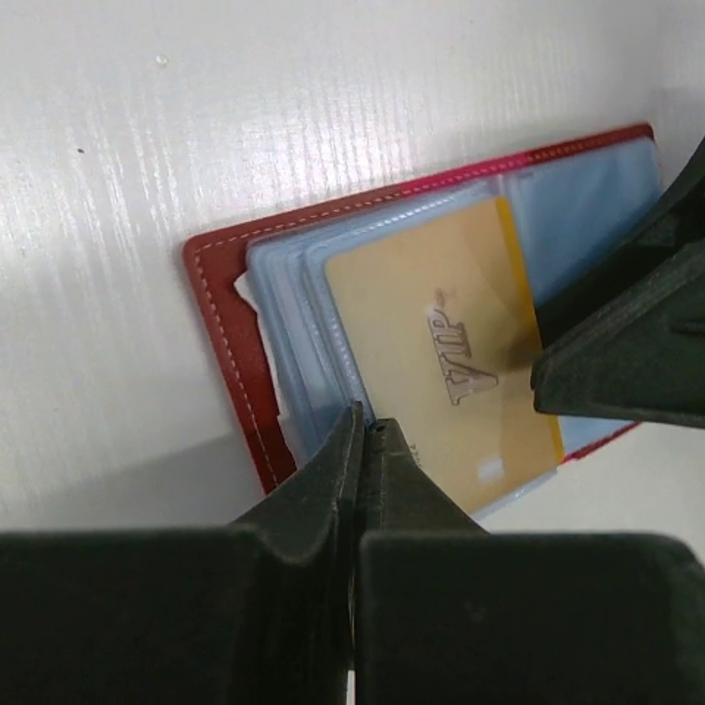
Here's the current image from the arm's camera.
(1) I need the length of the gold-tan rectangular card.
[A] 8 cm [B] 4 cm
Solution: [A]
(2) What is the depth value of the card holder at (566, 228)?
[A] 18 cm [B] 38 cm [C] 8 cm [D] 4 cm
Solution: [A]
